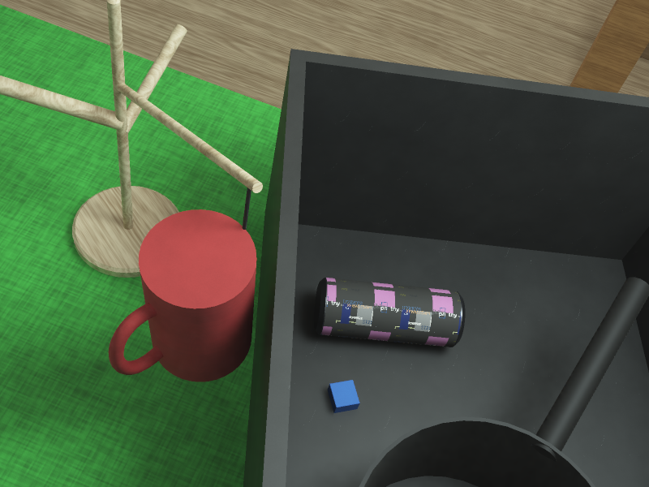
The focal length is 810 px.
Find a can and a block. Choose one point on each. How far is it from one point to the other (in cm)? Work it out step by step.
Can: at (388, 312), depth ≈ 72.6 cm
Block: at (343, 396), depth ≈ 71.1 cm
Difference across the image ≈ 8.3 cm
Depth difference = 72.6 - 71.1 = 1.5 cm
Distance = √(difference across the image² + depth difference²) = √(8.3² + 1.5²) = 8.4 cm
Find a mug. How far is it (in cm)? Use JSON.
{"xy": [193, 297], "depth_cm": 50.9}
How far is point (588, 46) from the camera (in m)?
2.281
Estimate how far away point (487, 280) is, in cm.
82.6
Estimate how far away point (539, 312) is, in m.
0.813
